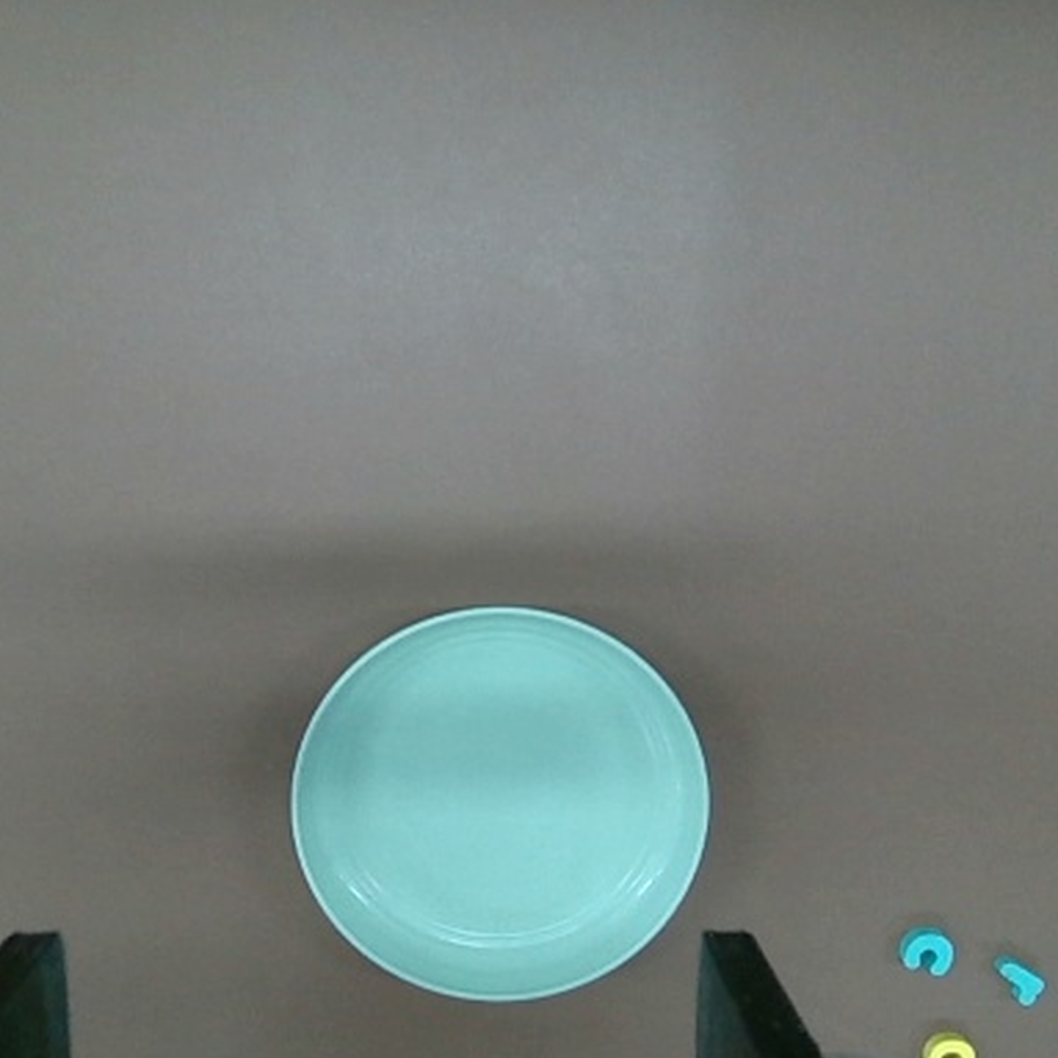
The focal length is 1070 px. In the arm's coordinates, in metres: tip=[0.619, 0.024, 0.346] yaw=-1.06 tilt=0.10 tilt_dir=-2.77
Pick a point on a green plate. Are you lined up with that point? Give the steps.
Green plate: at (504, 780)
Going straight down, the gripper lands at: (441, 543)
Error right in the picture ≈ 0.028 m
Error up in the picture ≈ -0.118 m
Picture right, in the arm's axes = (cos(yaw), sin(yaw)) = (cos(-1.06), sin(-1.06)) = (0.489, -0.872)
Picture up, in the arm's axes = (-sin(yaw), cos(yaw)) = (0.872, 0.489)
Move = error right * picture right + error up * picture up = 0.028 * (0.489, -0.872) + (-0.118) * (0.872, 0.489) = (-0.089, -0.082) m
New position = tip + move = (0.619, 0.024) + (-0.089, -0.082) = (0.530, -0.058) m
Distance to move = sqrt((-0.089)^2 + (-0.082)^2) = 0.121 m
Lined up (within 0.02 m)? 0.121 >= 0.02, so no
